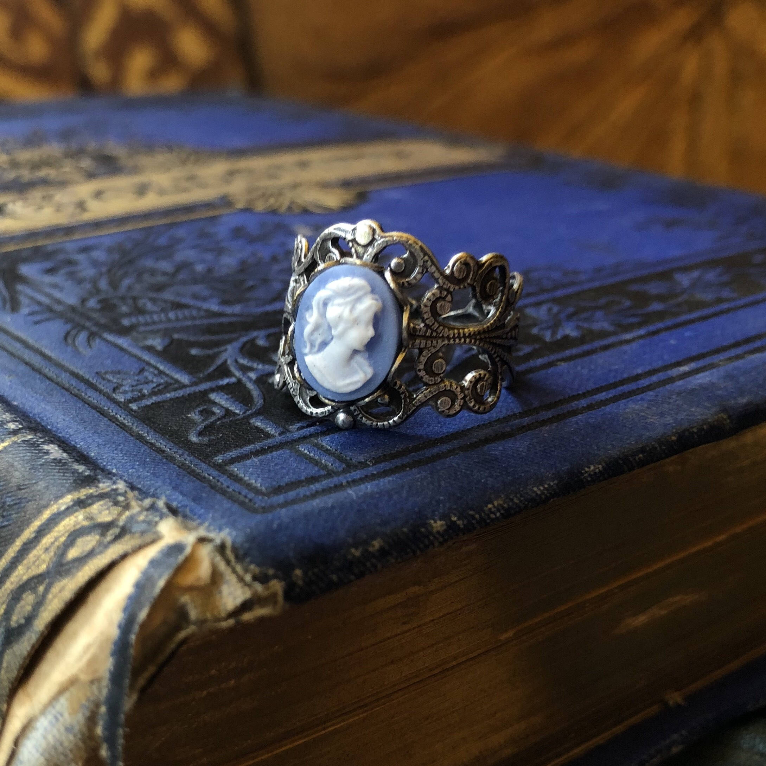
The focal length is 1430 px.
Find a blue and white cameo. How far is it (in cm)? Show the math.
Position in the image: (347, 332)
Edges: (339, 400), (353, 265)
Size in the image = √((353 − 339)² + (400 − 265)²) = 136 px
Physical size ≈ 1.1 cm
Distance = focal length × physical size ÷ size in the image = 1430 × 1.1 ÷ 136 = 11.6 cm
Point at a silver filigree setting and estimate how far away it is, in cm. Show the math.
Position in the image: (431, 325)
Edges: (286, 300), (513, 344)
Size in the image = √((513 − 286)² + (344 − 300)²) = 231 px
Physical size ≈ 1.9 cm
Distance = focal length × physical size ÷ size in the image = 1430 × 1.9 ÷ 231 = 11.8 cm
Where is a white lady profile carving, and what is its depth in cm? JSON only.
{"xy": [340, 333], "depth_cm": 11.4}
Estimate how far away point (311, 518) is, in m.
0.10
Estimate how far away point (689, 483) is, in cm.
12.5
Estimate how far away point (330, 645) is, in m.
0.11
